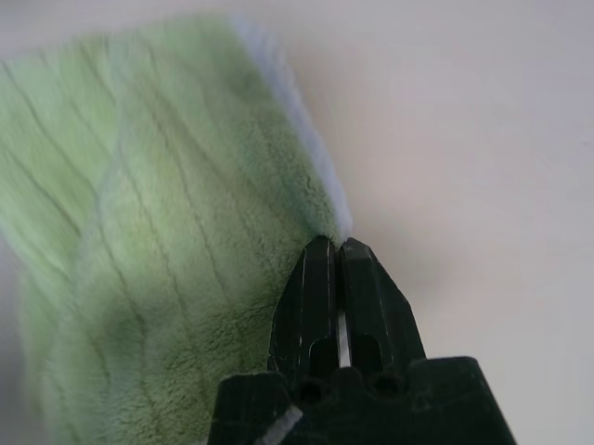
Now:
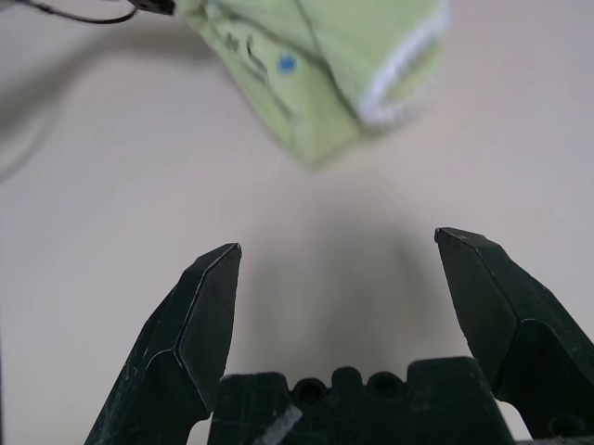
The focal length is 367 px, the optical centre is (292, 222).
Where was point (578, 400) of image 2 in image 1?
on the gripper
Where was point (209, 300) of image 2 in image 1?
on the gripper
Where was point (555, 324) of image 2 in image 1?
on the gripper
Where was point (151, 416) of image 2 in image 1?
on the gripper
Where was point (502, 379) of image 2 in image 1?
on the gripper
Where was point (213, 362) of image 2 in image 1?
on the gripper
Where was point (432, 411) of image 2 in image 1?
on the gripper
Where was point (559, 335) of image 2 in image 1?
on the gripper
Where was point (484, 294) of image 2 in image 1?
on the gripper
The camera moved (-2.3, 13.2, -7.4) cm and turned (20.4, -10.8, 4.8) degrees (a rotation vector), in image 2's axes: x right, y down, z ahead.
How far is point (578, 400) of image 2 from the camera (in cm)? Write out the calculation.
Match in image 1: it moves with the camera, so can't triangulate
Estimated depth ≈ 6.5 cm
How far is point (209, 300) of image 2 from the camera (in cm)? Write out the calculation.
Match in image 1: it moves with the camera, so can't triangulate
Estimated depth ≈ 9.7 cm
